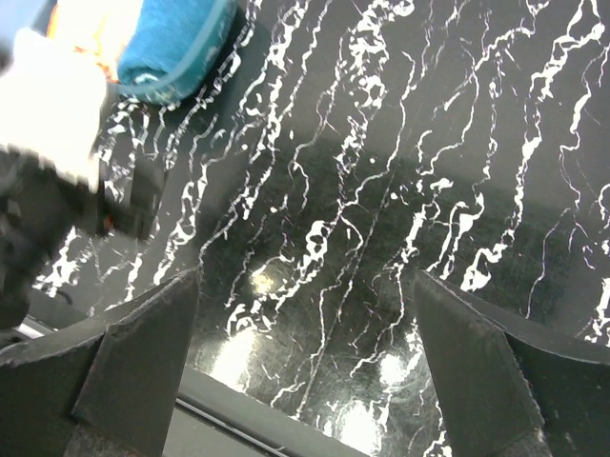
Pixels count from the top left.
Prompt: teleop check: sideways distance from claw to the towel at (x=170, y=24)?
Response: Left 6.1 inches.

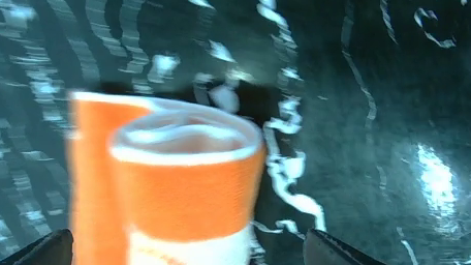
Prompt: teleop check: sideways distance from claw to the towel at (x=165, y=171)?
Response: Left 0.5 inches.

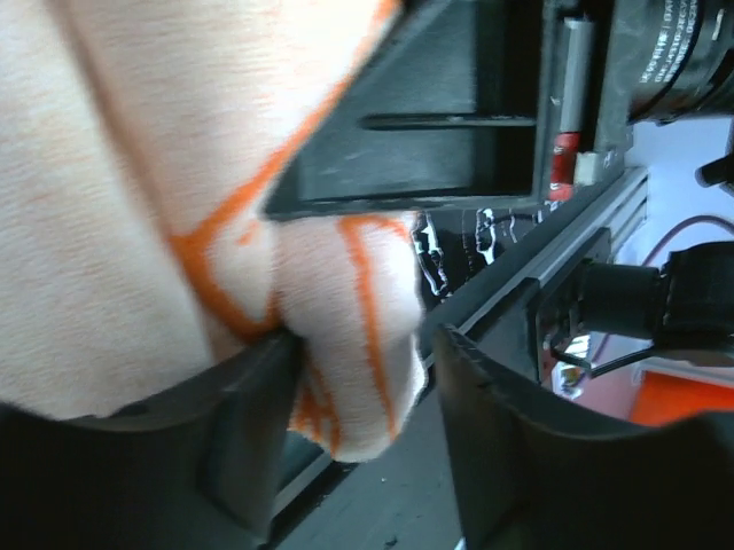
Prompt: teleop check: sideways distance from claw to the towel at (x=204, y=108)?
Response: Left 1.3 inches.

